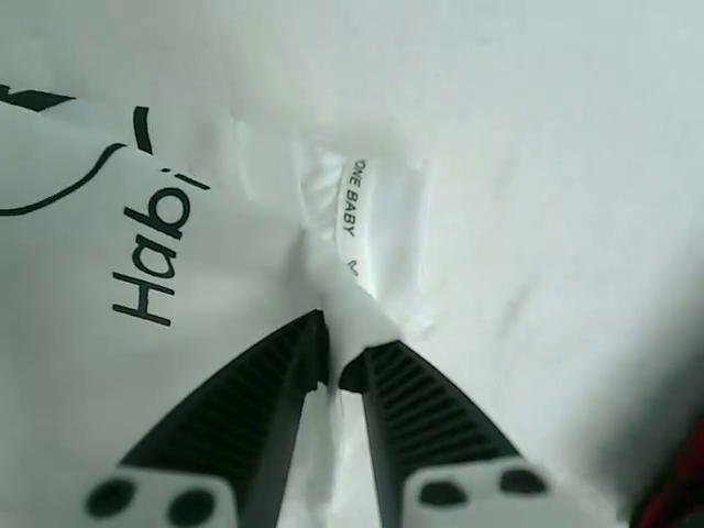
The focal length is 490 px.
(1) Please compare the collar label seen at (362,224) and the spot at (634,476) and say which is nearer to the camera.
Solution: Should be the collar label seen at (362,224).
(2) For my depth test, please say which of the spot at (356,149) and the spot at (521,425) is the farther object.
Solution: Probably the spot at (521,425).
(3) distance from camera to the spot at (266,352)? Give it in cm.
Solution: About 11 centimetres.
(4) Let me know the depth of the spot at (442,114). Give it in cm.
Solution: Somewhere near 17 centimetres.
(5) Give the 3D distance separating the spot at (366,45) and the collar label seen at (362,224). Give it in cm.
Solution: Roughly 6 centimetres.
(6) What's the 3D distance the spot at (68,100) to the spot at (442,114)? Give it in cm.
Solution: Close to 12 centimetres.
